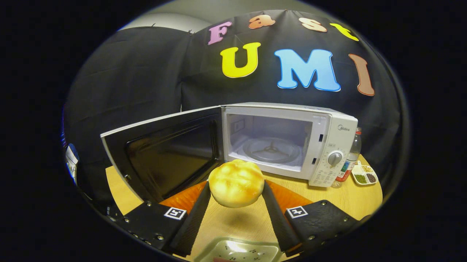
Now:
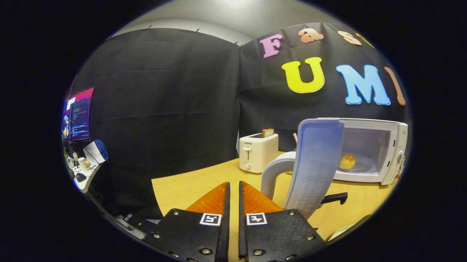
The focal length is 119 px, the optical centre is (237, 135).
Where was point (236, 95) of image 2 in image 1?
[178, 82]
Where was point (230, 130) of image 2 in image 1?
hidden
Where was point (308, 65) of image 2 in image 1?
[245, 50]
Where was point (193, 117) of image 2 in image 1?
[137, 108]
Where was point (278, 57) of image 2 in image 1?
[221, 43]
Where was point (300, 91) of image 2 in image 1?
[232, 75]
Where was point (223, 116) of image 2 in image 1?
[164, 103]
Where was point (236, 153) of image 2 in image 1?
hidden
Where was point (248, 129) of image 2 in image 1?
hidden
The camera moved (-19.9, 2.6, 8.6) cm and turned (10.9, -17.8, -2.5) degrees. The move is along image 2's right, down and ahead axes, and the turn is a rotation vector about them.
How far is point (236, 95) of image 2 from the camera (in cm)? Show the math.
Same point in image 1: (178, 82)
Lens distortion: too large to triangulate
Depth ≈ 100.5 cm
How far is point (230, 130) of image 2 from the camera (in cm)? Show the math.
Same point in image 1: hidden, so can't triangulate
Depth ≈ 99.5 cm
